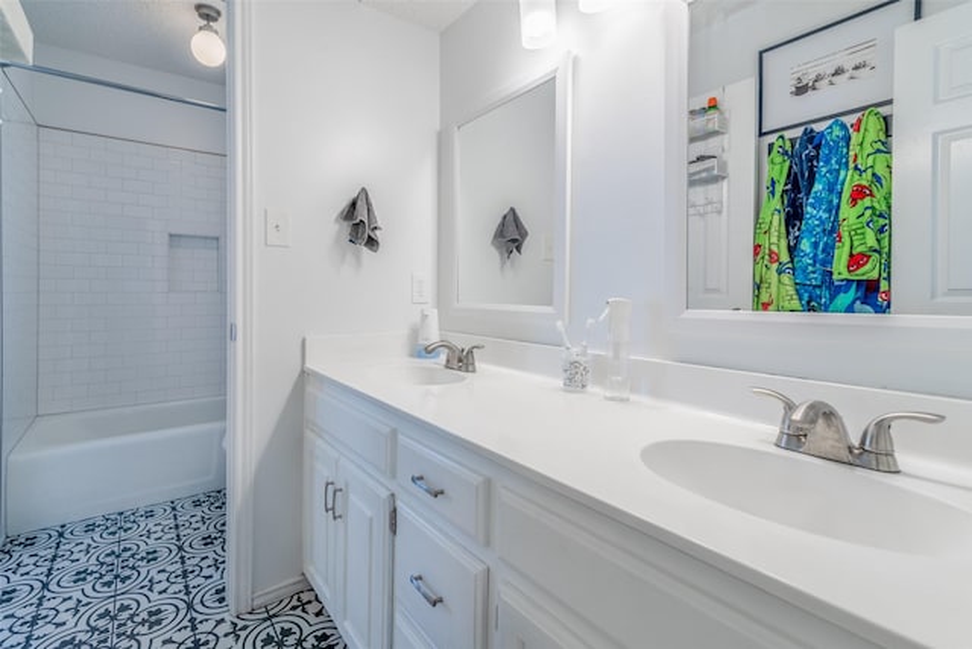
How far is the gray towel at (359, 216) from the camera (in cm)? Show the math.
Endpoints: (355, 194), (376, 252)
Physical size ≈ 23.6 cm
Size in pixels = √((376 − 355)² + (252 − 194)²) = 62 px
Focal length ≈ 450 px
Distance = focal length × physical size / size in pixels = 450 × 23.6 / 62 = 171.3 cm
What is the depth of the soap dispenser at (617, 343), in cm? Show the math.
Endpoints: (618, 297), (616, 400)
Physical size ≈ 26.2 cm
Size in pixels = √((618 − 616)² + (400 − 297)²) = 103 px
Distance = focal length × physical size / size in pixels = 450 × 26.2 / 103 = 114.5 cm
